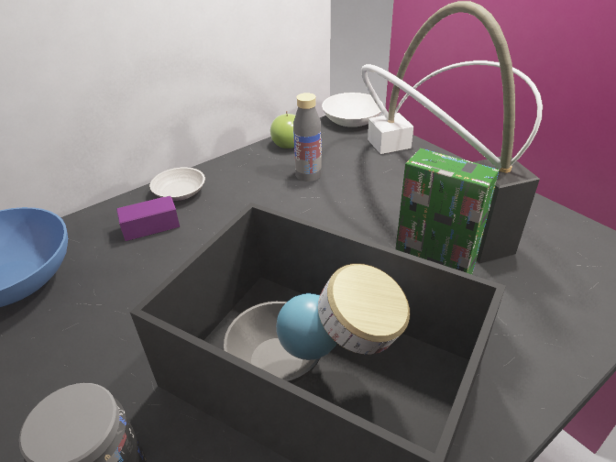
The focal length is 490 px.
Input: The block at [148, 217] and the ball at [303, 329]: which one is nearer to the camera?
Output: The ball.
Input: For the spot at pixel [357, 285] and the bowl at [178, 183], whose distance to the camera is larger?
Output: The bowl at [178, 183] is further away.
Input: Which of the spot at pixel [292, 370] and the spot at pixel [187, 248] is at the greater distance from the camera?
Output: The spot at pixel [187, 248] is further.
